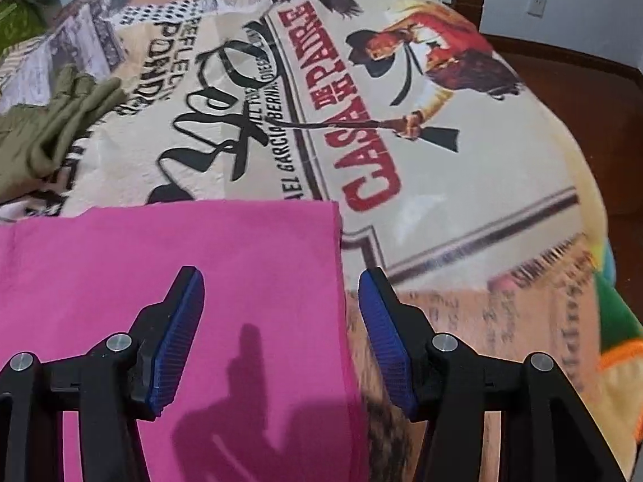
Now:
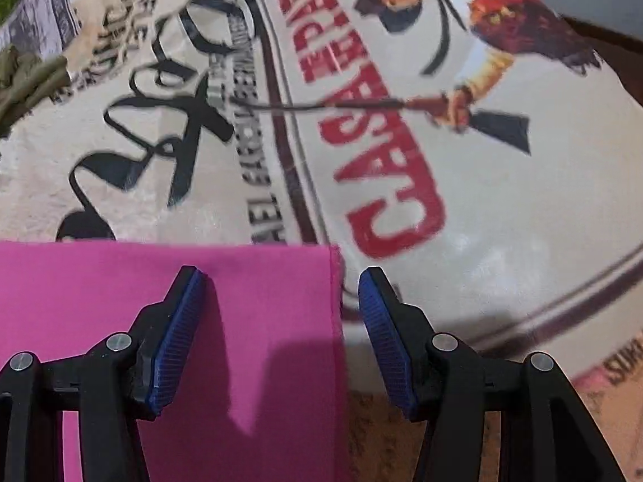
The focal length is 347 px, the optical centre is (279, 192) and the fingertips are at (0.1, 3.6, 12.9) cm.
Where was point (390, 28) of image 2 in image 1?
[372, 73]
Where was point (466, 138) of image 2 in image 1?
[416, 143]
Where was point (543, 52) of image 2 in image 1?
[474, 87]
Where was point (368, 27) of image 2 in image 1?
[357, 72]
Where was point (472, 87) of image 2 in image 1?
[423, 112]
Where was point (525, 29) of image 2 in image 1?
[464, 72]
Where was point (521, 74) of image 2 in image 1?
[457, 102]
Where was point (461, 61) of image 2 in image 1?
[418, 95]
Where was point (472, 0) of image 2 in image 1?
[429, 52]
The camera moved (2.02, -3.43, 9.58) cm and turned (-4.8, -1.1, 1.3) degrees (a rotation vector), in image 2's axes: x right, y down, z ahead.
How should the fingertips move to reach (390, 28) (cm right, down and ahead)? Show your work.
Same point in image 1: (372, 73)
Lens distortion: too large to triangulate
Depth: about 18.4 cm
Right of the camera: about 6.7 cm
Down from the camera: about -9.8 cm
Offset = (right, down, depth) - fingertips = (6.7, -9.8, 18.4) - (0.1, 3.6, 12.9) = (6.6, -13.4, 5.5) cm
If I closed now, would that point be between the fingertips? no
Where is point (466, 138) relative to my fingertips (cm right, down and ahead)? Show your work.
Same point in image 1: (416, 143)
Lens distortion: too large to triangulate
Depth: about 14.0 cm
Right of the camera: about 8.5 cm
Down from the camera: about -2.4 cm
Offset = (right, down, depth) - fingertips = (8.5, -2.4, 14.0) - (0.1, 3.6, 12.9) = (8.4, -6.0, 1.1) cm
If I closed now, would that point be between the fingertips? no
